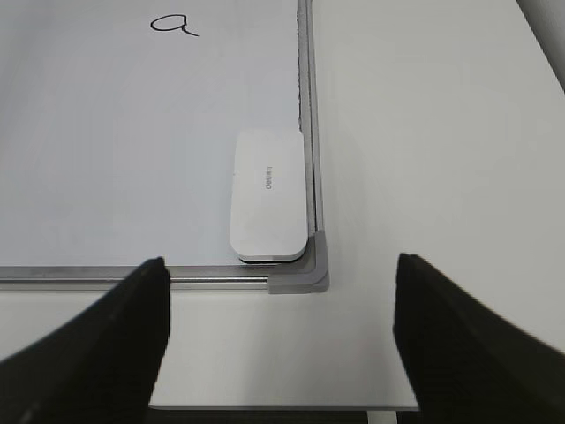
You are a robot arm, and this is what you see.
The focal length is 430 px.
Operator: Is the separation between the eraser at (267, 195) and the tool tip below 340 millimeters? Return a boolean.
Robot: true
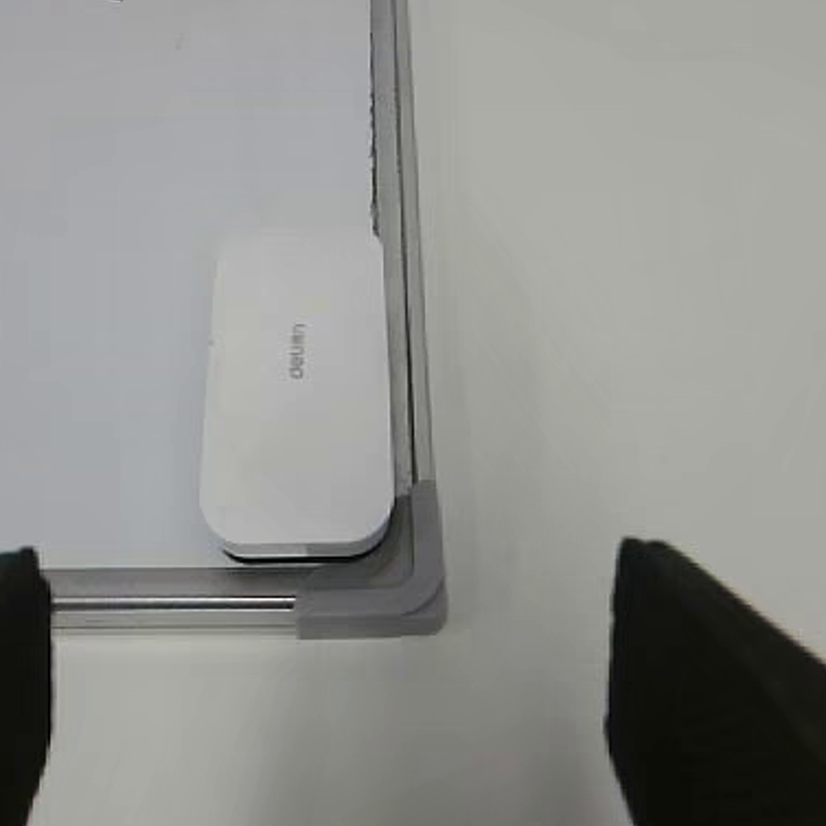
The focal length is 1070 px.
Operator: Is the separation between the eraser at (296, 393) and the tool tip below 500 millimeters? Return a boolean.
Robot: true
